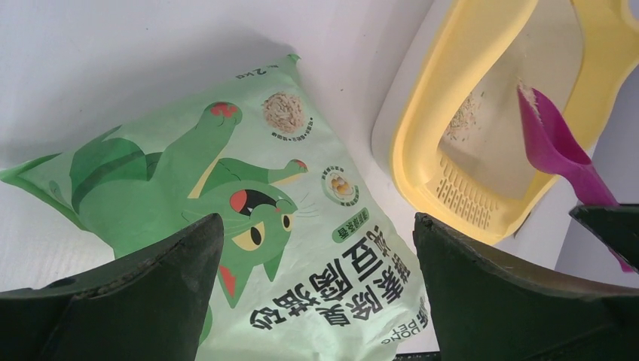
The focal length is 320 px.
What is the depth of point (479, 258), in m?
0.090
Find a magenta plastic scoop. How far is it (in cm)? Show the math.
Location: (557, 157)
Edge pixels: (518, 96), (589, 205)
Size in pixels = sqrt((589 - 518)^2 + (205 - 96)^2) = 130 px
Real size ≈ 14.0 cm
Depth = focal length * real size / size in pixels = 320 * 14.0 / 130 = 34.5 cm
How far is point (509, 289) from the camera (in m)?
0.073
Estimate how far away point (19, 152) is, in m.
0.250
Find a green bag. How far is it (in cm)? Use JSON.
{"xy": [236, 154], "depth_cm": 24.2}
